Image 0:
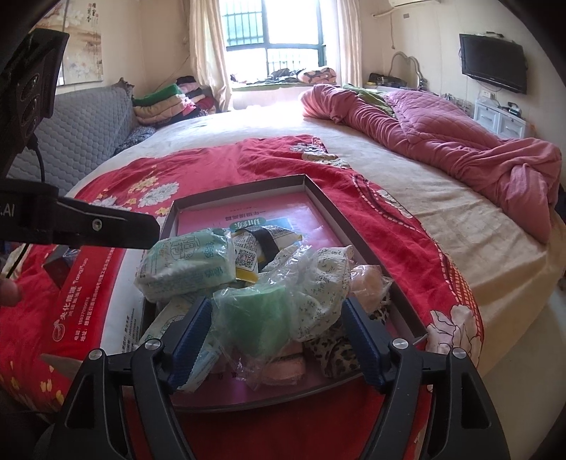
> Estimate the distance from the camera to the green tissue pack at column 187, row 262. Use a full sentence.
The camera sees the green tissue pack at column 187, row 262 at a depth of 14.7 cm.
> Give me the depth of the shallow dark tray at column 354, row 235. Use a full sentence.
The camera sees the shallow dark tray at column 354, row 235 at a depth of 23.5 cm.
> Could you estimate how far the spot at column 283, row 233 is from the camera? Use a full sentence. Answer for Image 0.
Along the camera's viewing axis, the spot at column 283, row 233 is 23.2 cm out.
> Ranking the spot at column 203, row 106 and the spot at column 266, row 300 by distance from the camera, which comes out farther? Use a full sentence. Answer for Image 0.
Out of the spot at column 203, row 106 and the spot at column 266, row 300, the one further from the camera is the spot at column 203, row 106.
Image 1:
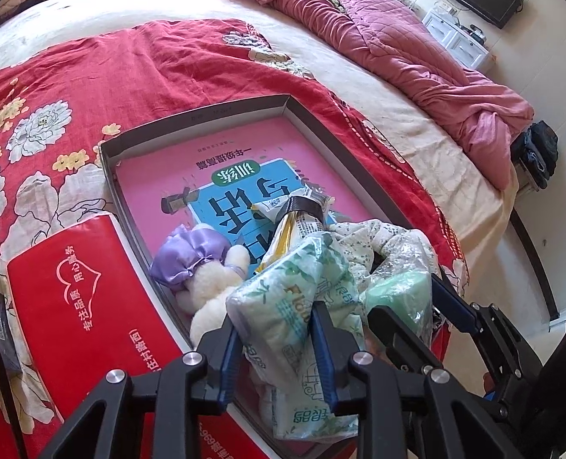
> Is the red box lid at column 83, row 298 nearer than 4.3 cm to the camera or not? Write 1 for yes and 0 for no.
0
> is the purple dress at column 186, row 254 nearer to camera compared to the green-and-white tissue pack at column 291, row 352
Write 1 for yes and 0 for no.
0
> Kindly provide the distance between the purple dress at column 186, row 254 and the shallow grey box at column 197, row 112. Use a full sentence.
A straight line from the purple dress at column 186, row 254 to the shallow grey box at column 197, row 112 would be 15.4 cm long.
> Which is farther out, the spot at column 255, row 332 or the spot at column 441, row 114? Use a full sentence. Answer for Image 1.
Of the spot at column 255, row 332 and the spot at column 441, row 114, the one farther from the camera is the spot at column 441, row 114.
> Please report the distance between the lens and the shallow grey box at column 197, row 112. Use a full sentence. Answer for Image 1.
The distance between the lens and the shallow grey box at column 197, row 112 is 23.1 cm.
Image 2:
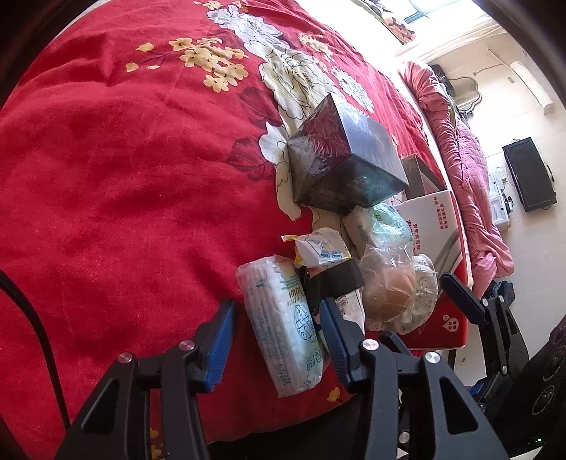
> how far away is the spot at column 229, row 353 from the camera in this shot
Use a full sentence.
The spot at column 229, row 353 has a depth from the camera of 11.1 cm.
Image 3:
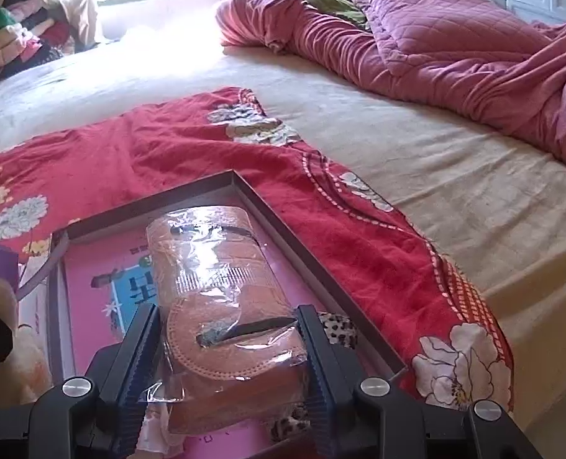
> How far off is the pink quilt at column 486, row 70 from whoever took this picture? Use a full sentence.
The z-distance from the camera to the pink quilt at column 486, row 70 is 56.7 cm.
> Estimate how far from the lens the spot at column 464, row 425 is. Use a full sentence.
The estimated depth of the spot at column 464, row 425 from the camera is 7.2 cm.
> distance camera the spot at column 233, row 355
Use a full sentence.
The spot at column 233, row 355 lies at roughly 9.3 cm from the camera.
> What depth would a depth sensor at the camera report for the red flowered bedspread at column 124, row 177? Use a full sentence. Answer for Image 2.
From the lens, the red flowered bedspread at column 124, row 177 is about 9.6 cm away.
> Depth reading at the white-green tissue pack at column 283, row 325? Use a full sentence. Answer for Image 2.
The camera is separated from the white-green tissue pack at column 283, row 325 by 10.1 cm.
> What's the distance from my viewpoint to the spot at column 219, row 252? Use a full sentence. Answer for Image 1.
The camera depth at the spot at column 219, row 252 is 16.7 cm.
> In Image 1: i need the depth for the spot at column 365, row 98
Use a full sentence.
Seen from the camera, the spot at column 365, row 98 lies at a depth of 43.2 cm.
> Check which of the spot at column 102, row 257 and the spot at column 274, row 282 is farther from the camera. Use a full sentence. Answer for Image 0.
Comparing how far the spot at column 102, row 257 and the spot at column 274, row 282 are from the camera, the farther is the spot at column 102, row 257.
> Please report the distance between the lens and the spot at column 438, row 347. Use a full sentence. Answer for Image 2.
The range from the camera to the spot at column 438, row 347 is 17.4 cm.
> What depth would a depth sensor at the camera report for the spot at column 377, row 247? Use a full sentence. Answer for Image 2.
The z-distance from the camera to the spot at column 377, row 247 is 16.8 cm.
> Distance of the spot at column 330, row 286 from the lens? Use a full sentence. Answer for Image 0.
The spot at column 330, row 286 appears at a camera distance of 13.2 cm.
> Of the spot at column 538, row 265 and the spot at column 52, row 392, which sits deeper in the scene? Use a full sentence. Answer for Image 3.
Given the spot at column 538, row 265 and the spot at column 52, row 392, the farther one from the lens is the spot at column 538, row 265.
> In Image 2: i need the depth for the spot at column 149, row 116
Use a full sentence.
The spot at column 149, row 116 is at a depth of 10.3 cm.
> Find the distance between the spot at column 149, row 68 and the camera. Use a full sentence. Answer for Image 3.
Seen from the camera, the spot at column 149, row 68 lies at a depth of 103.0 cm.
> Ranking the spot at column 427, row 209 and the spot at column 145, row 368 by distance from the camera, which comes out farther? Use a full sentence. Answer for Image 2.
As for the spot at column 427, row 209 and the spot at column 145, row 368, the farther away is the spot at column 427, row 209.
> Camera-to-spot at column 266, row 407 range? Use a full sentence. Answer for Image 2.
The camera depth at the spot at column 266, row 407 is 11.8 cm.
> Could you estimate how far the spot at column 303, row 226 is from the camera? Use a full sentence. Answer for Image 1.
From the lens, the spot at column 303, row 226 is about 17.6 cm away.
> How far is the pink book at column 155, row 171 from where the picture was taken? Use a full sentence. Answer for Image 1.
Seen from the camera, the pink book at column 155, row 171 lies at a depth of 21.1 cm.
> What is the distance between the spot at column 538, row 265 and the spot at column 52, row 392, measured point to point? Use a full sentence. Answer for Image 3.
As the crow flies, the spot at column 538, row 265 to the spot at column 52, row 392 is 39.1 cm.
